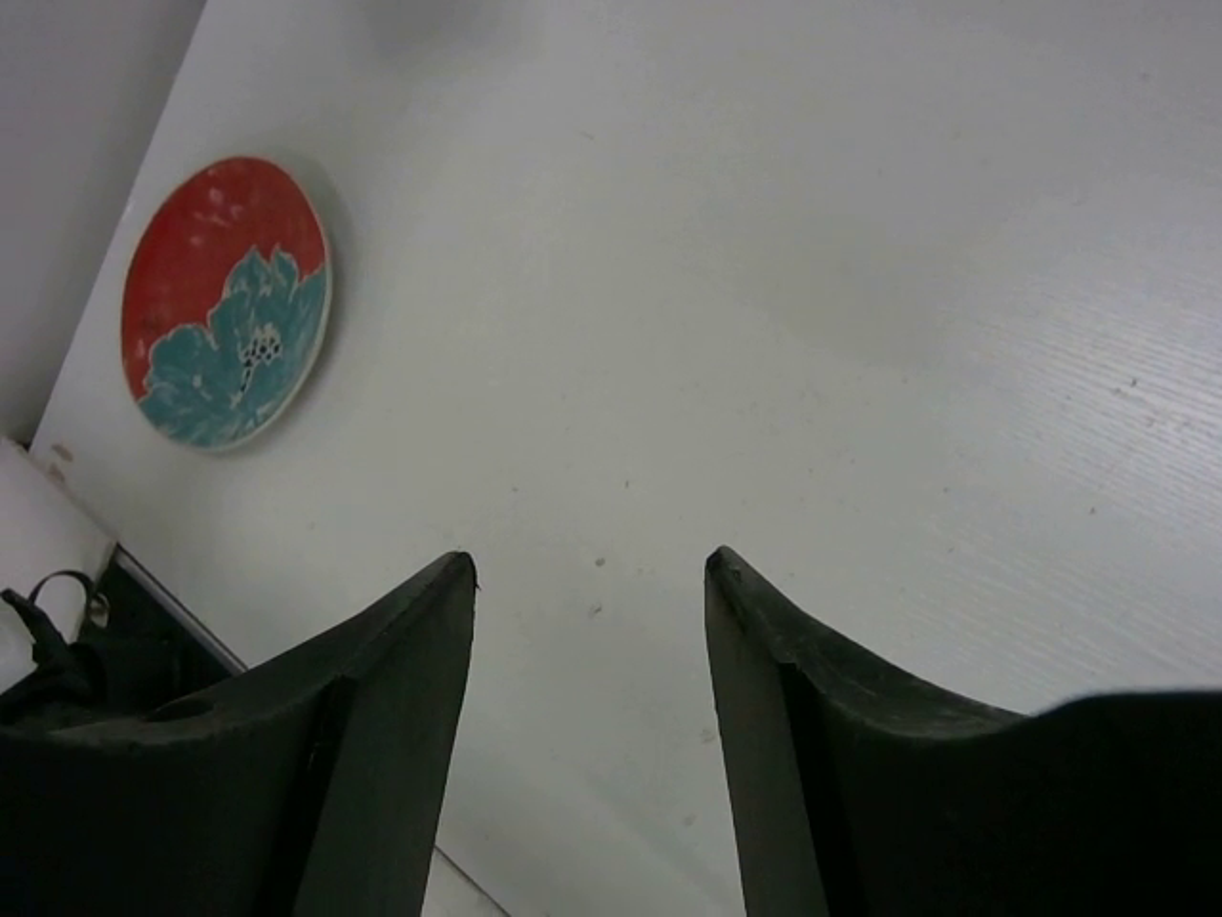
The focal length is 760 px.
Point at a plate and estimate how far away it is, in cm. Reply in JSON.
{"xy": [226, 295], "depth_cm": 55.4}
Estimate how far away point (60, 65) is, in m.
0.571
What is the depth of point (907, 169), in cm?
37.0
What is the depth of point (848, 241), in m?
0.379
